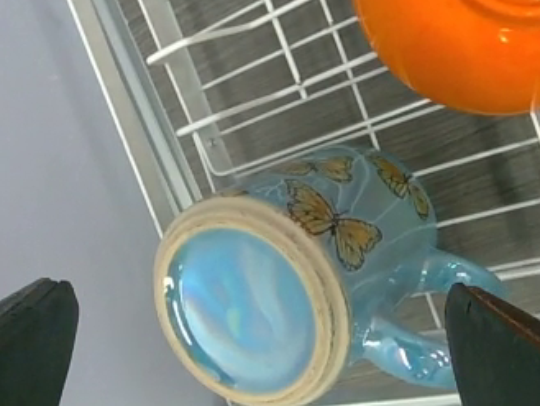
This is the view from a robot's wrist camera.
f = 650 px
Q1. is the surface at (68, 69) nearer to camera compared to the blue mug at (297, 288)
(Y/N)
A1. N

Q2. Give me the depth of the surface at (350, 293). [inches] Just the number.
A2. 8.6

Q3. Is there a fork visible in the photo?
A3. No, there isn't.

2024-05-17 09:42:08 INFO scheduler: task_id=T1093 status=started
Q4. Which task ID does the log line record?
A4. The log line records task ID T1093.

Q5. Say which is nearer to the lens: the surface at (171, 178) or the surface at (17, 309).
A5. surface at (17, 309)

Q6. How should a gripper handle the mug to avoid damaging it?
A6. Grip it gently but securely and avoid knocking it, since it looks like breakable ceramic.

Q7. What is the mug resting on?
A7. A white wire rack

